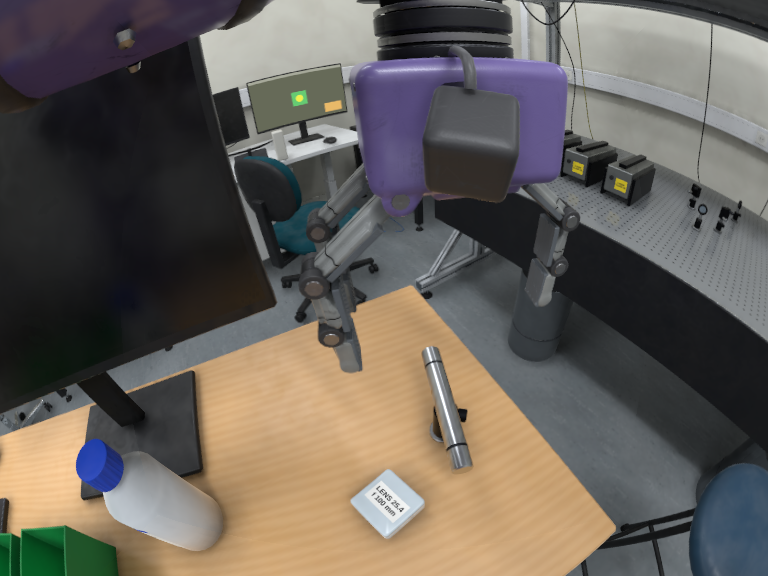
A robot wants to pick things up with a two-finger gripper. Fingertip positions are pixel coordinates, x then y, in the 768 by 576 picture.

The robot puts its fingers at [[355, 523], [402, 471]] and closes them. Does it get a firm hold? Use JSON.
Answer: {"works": true}

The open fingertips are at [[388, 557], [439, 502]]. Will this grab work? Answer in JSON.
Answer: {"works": false, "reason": "slips"}

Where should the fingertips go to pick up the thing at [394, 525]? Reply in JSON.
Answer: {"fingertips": [[360, 529], [415, 481]]}

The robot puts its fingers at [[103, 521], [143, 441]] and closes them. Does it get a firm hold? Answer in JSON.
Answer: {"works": true}

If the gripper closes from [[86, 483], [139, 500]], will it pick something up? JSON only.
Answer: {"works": true}

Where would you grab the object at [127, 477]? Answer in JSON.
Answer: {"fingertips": [[100, 515], [139, 444]]}

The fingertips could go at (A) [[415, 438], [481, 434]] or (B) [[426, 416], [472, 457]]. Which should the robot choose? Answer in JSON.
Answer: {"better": "A", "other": "slips"}

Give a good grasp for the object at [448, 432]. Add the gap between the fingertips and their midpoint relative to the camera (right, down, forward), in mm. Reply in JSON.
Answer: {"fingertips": [[415, 412], [468, 411]], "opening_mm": 55, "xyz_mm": [60, 127, 322]}

